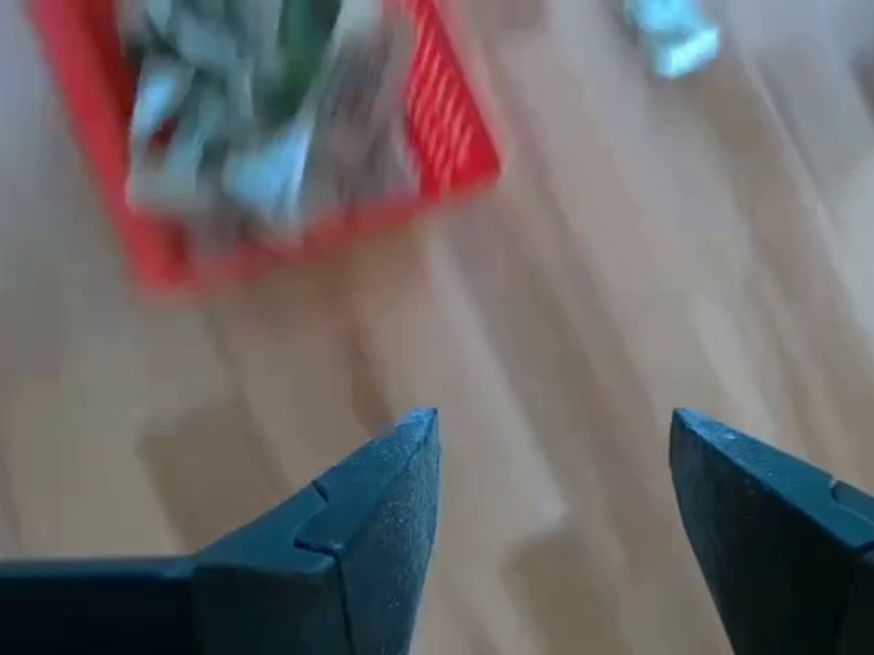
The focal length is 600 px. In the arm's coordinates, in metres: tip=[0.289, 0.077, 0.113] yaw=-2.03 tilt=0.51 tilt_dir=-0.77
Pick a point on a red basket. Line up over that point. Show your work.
Red basket: pixel (454, 151)
Spot straight below the gripper: (478, 417)
Error right in the image ≈ -0.013 m
Error up in the image ≈ 0.098 m
Image right, in the arm's axes = (cos(yaw), sin(yaw)) = (cos(-2.03), sin(-2.03)) = (-0.443, -0.896)
Image up, in the arm's axes = (-sin(yaw), cos(yaw)) = (0.896, -0.443)
Move = error right × image right + error up × image up = -0.013 × (-0.443, -0.896) + 0.098 × (0.896, -0.443) = (0.094, -0.032) m
New position = tip + move = (0.289, 0.077) + (0.094, -0.032) = (0.383, 0.045) m
Length of the move = √(0.094² + (-0.032)²) = 0.099 m
Lined up before the move (within 0.02 m)? 0.099 ≥ 0.02, so no
